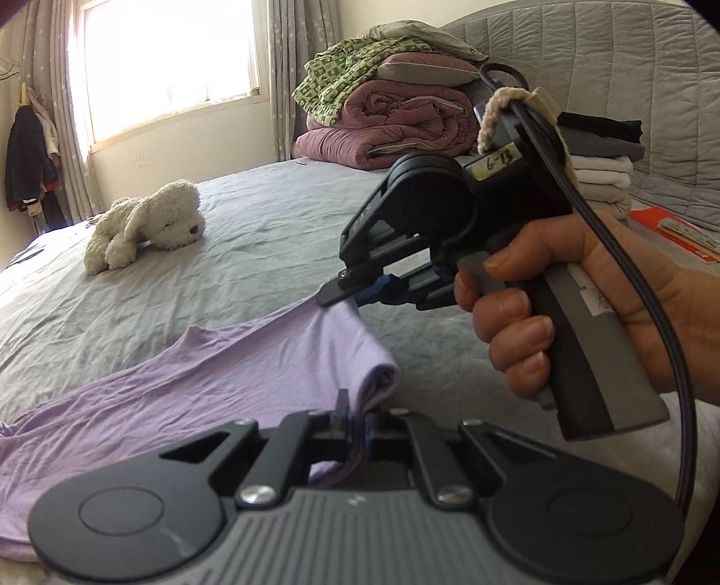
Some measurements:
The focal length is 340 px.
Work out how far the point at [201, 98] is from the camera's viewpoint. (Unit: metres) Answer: About 2.002m from the camera.
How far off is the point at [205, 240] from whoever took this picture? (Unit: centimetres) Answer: 54.3cm or so.
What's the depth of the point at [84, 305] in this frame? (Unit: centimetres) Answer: The camera is 37.5cm from the point at [84, 305].
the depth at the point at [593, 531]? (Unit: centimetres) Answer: That's 4.0cm.
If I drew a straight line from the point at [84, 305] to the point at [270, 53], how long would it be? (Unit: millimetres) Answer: Close to 2337mm.
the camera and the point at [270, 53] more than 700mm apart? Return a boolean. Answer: true
